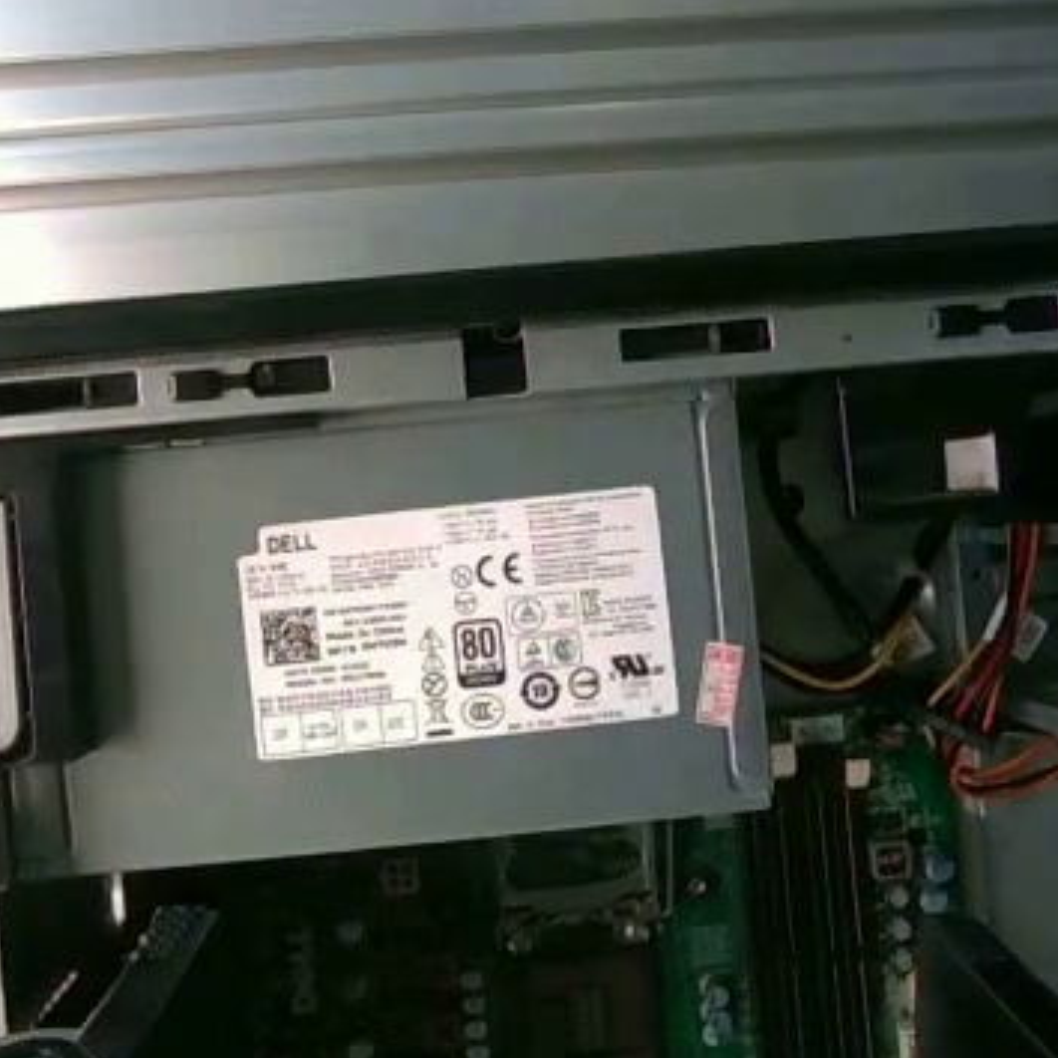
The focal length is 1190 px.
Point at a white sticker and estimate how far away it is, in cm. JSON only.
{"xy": [479, 620], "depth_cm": 21.8}
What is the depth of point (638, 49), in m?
0.382
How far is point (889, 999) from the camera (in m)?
0.356
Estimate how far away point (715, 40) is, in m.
0.383
